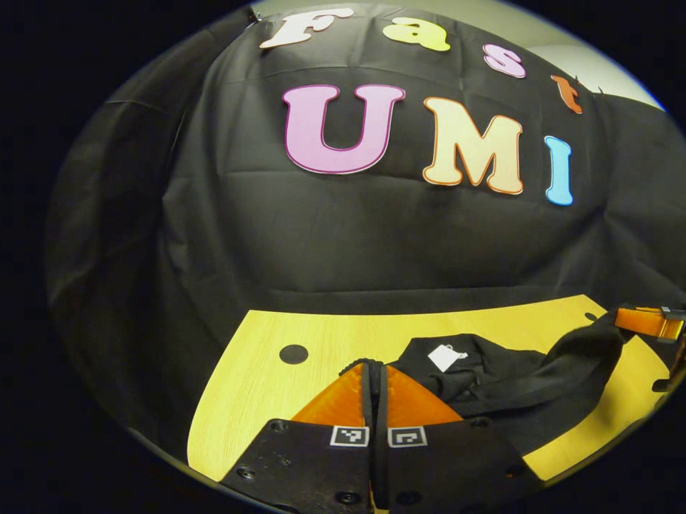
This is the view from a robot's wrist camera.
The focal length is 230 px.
the white neck label at (x=447, y=358)-pixel (x=309, y=307) closer to camera: the white neck label at (x=447, y=358)
pixel (x=524, y=277) z distance from camera: 59 centimetres
est. distance pixel (x=294, y=348) to the wooden table at (x=258, y=378): 10 centimetres
